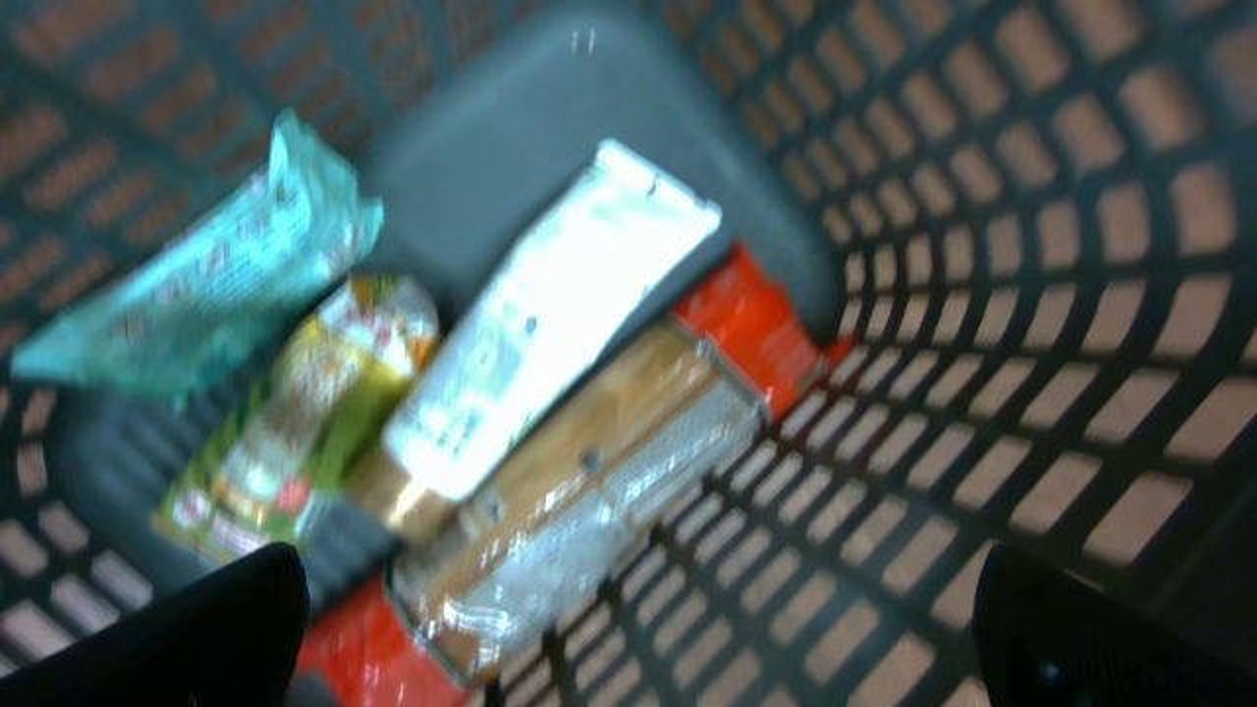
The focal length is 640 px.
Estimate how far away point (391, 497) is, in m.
0.273
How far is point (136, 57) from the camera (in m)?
0.159
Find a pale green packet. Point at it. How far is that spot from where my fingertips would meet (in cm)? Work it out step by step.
Where the fingertips would meet: at (624, 581), depth ≈ 9.5 cm
Pale green packet: at (171, 326), depth ≈ 24.3 cm
Forward = object depth − fingertip depth = 24.3 − 9.5 = 14.8 cm
Right of the fingertips ≈ -17.5 cm
Down from the fingertips ≈ -4.5 cm
Straight-line distance = √(forward² + right² + down²) = √(14.8² + (-17.5)² + (-4.5)²) = 23.4 cm
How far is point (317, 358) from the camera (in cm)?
26.8
